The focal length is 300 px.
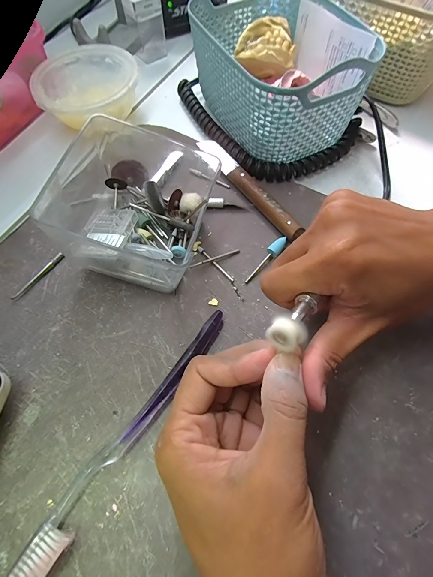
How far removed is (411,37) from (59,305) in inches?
15.04

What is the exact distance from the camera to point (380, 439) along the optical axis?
188mm

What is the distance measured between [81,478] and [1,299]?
145 millimetres

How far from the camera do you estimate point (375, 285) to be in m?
0.151

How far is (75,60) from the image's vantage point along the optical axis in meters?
0.306

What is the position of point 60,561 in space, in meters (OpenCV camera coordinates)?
(-0.084, 0.147, 0.162)

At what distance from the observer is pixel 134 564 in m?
0.162

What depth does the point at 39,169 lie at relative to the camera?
290mm

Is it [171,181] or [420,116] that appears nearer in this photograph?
[171,181]

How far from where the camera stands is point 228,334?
8.63 inches

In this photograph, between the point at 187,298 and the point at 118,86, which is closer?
the point at 187,298

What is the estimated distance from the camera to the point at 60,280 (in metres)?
0.238

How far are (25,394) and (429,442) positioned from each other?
0.262 m

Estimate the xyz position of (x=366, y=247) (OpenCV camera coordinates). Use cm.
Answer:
(7.3, -2.0, 14.7)

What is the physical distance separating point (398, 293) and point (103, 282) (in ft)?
0.660

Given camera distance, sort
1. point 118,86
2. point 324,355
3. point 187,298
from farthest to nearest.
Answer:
point 118,86
point 187,298
point 324,355

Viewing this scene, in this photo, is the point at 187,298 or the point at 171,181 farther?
the point at 171,181

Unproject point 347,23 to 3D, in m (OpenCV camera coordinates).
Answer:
(0.110, -0.223, 0.253)

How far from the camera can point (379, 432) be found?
0.190 meters

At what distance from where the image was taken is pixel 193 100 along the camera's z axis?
320 mm

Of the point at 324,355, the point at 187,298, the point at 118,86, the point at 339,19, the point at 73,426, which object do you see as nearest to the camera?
the point at 324,355

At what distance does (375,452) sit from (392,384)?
46mm
